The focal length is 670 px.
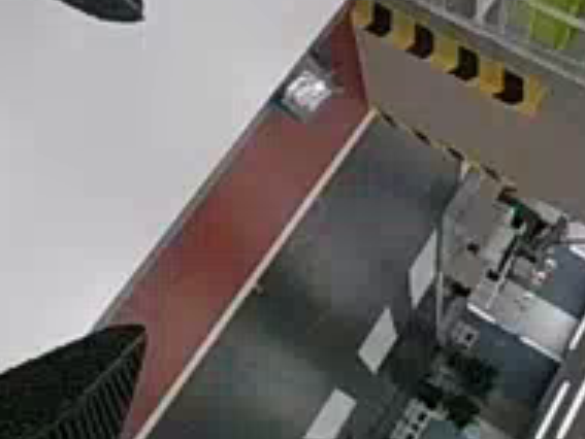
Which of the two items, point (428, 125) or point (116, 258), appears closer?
point (116, 258)

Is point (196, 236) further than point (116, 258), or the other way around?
point (196, 236)

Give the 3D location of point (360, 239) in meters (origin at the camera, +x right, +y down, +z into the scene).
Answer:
(0.480, 0.136, 4.634)

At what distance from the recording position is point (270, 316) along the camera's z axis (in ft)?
12.71

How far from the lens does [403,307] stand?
303.58 inches

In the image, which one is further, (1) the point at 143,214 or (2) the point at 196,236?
(2) the point at 196,236

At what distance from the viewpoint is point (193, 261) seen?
2.72 metres

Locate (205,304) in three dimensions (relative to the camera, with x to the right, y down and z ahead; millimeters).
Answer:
(-357, 362, 3032)

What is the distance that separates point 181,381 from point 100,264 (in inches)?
112.04

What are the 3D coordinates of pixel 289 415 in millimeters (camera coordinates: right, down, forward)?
(2, 1564, 5565)

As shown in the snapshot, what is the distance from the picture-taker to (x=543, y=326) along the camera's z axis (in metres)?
12.89

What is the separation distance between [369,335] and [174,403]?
377.4 centimetres

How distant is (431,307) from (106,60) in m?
9.84

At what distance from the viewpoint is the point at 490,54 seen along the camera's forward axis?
231.5 centimetres

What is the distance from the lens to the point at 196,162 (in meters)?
0.55

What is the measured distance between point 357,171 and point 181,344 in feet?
4.59

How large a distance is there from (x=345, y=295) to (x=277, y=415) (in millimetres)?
1018

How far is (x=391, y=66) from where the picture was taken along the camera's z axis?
8.893ft

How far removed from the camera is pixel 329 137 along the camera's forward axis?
10.448 ft

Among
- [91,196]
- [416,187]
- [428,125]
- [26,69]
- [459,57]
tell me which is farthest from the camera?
[416,187]

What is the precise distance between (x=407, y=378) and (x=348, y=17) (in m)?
9.94

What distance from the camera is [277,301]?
383.0cm

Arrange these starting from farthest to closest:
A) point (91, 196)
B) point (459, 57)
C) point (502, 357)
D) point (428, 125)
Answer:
point (502, 357) → point (428, 125) → point (459, 57) → point (91, 196)
